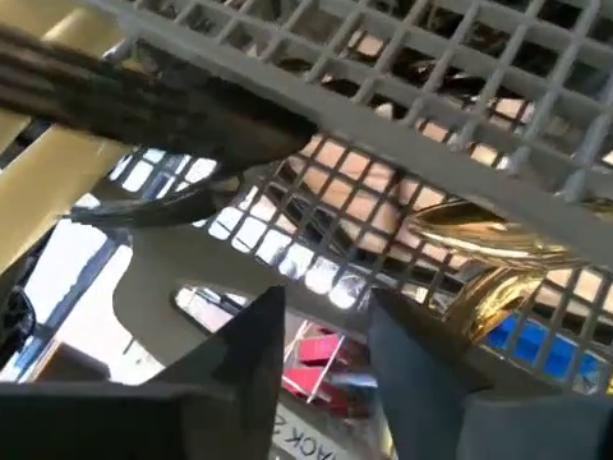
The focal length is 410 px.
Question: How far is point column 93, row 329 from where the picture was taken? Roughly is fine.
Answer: about 2.93 meters

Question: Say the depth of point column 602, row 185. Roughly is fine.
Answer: about 0.09 meters

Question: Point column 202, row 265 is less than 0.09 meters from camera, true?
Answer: no

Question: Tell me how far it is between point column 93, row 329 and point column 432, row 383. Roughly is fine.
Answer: about 3.34 meters

